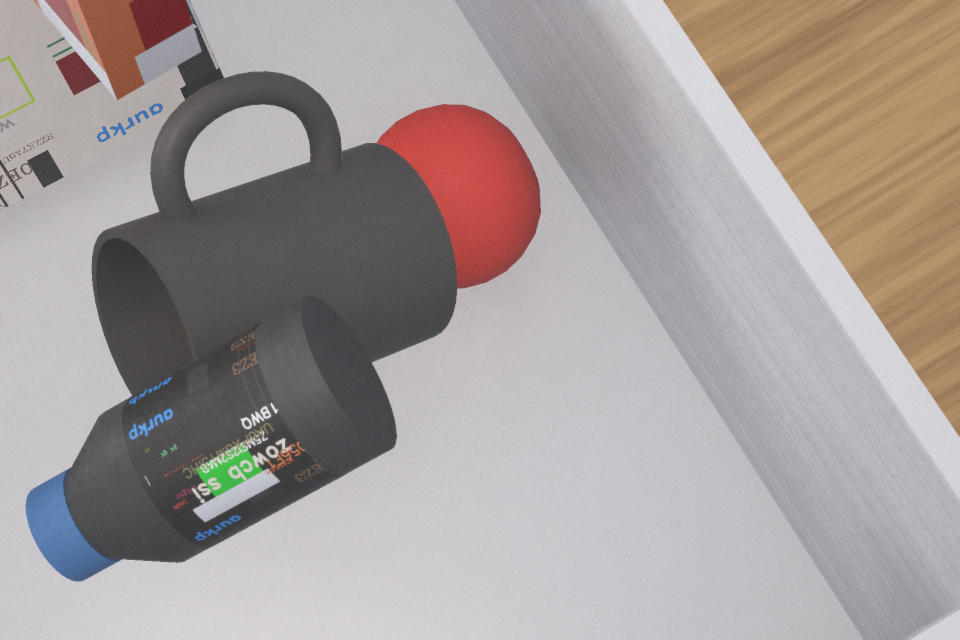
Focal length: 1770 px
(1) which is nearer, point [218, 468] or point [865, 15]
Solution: point [218, 468]
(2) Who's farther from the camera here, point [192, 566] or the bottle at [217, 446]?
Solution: point [192, 566]
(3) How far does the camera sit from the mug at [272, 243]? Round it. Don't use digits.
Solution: twenty-one inches
